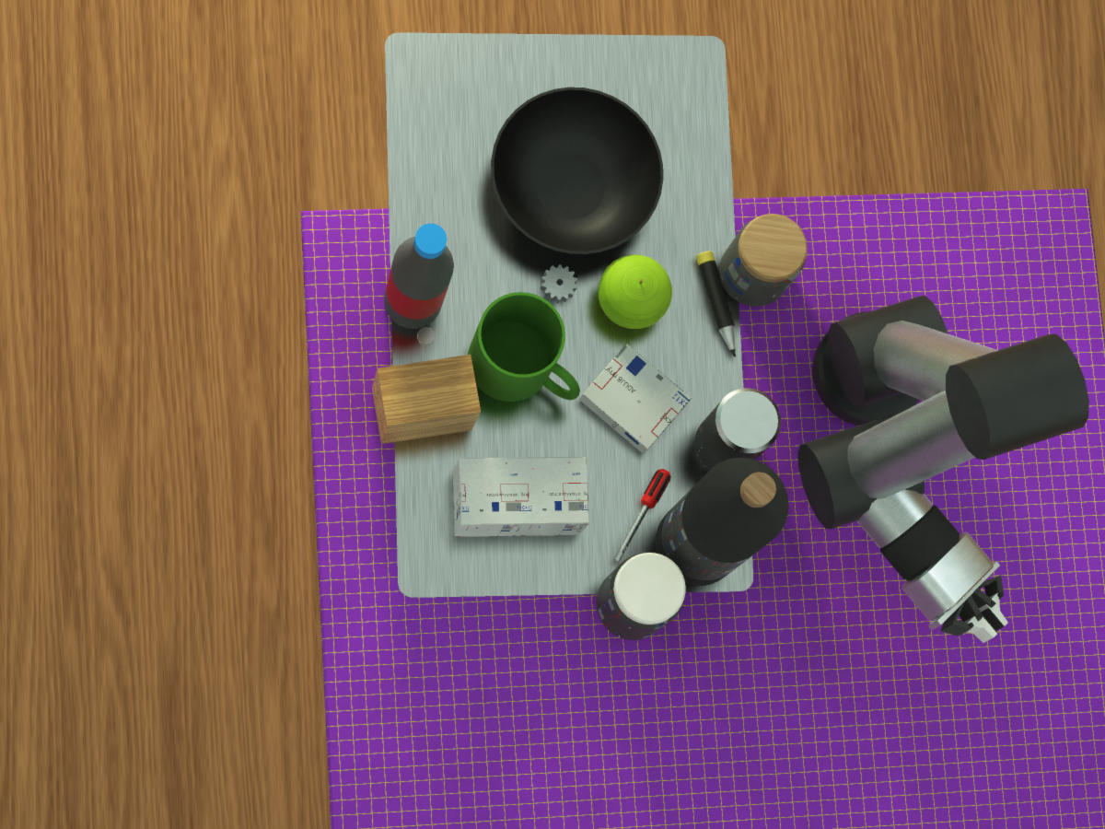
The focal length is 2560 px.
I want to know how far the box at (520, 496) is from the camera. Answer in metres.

2.53 m

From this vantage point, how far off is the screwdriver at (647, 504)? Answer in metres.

2.60 m

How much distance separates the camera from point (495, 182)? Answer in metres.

2.61 m

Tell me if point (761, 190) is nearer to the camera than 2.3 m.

No

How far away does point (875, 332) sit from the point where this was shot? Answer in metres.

2.54 m

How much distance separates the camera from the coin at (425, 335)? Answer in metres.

2.62 m

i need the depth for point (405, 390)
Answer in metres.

2.52 m

